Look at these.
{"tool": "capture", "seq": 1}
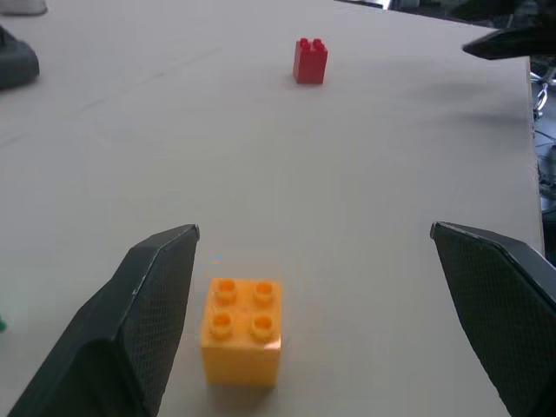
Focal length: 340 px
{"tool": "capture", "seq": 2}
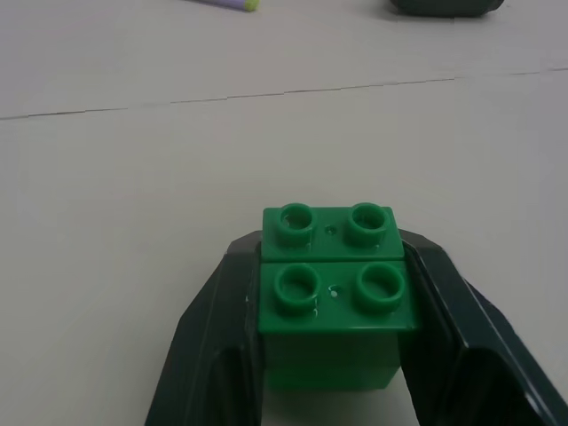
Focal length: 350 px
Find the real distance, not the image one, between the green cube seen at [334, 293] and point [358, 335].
approximately 0.9 centimetres

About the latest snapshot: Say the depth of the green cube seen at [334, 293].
approximately 7.1 centimetres

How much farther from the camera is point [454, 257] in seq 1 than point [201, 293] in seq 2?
2.3 centimetres

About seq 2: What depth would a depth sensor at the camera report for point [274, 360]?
approximately 7.4 centimetres

